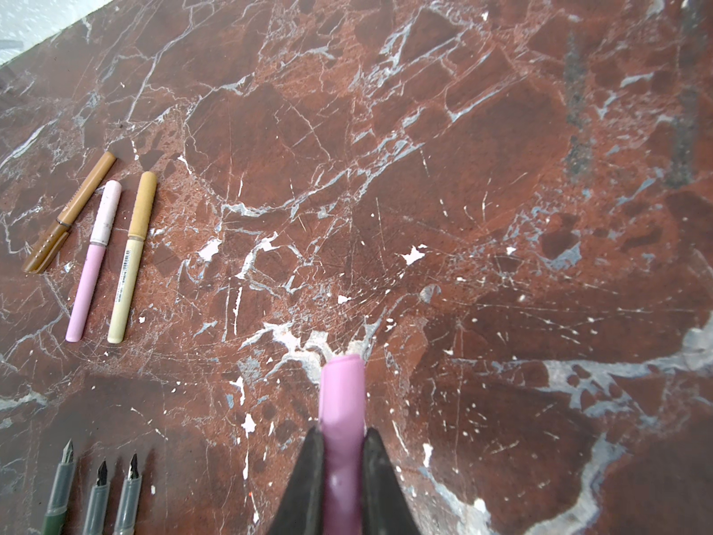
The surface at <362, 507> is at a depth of seven centimetres.
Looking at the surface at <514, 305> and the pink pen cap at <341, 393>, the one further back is the surface at <514, 305>.
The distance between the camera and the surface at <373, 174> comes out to twenty-one centimetres.
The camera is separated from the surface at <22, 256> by thirty-one centimetres.
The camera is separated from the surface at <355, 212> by twenty centimetres.
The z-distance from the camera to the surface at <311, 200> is twenty-two centimetres.
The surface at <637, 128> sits seventeen centimetres from the camera.
